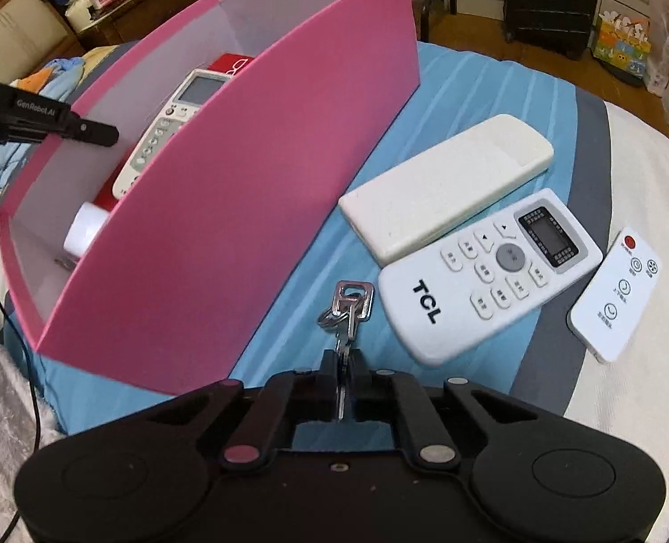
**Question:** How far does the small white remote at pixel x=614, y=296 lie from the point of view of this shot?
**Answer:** 14 cm

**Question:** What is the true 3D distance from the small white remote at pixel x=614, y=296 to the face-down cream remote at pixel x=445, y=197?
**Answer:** 12 cm

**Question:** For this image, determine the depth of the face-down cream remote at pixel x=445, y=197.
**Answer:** 17 cm

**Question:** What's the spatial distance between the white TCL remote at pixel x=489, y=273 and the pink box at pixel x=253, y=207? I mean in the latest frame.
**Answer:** 11 cm

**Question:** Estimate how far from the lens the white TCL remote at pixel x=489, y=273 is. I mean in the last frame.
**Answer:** 15 cm

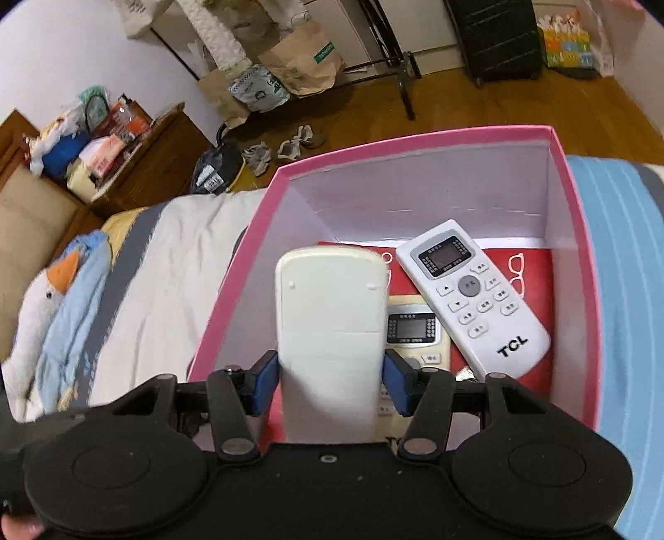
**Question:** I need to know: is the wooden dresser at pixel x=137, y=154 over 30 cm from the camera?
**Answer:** yes

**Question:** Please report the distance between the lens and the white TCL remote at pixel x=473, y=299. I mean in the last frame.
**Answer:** 18 cm

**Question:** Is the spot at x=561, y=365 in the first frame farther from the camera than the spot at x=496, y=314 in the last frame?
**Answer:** no

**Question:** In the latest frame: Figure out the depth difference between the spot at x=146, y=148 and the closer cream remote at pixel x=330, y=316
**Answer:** 67 cm

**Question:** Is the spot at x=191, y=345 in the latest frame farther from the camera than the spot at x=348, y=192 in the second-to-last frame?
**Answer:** yes

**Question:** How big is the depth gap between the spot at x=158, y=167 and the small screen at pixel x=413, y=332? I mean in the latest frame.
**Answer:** 65 cm

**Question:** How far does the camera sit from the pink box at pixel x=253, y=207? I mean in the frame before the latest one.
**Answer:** 13 cm

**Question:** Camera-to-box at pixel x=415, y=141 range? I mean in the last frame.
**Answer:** 17 cm

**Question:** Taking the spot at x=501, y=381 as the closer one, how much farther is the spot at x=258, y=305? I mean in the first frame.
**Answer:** 3 cm

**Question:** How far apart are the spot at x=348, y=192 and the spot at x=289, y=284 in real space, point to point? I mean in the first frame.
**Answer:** 6 cm

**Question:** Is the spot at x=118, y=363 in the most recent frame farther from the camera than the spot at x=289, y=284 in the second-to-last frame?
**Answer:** yes

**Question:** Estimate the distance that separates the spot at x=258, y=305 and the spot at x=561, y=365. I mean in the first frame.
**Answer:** 16 cm

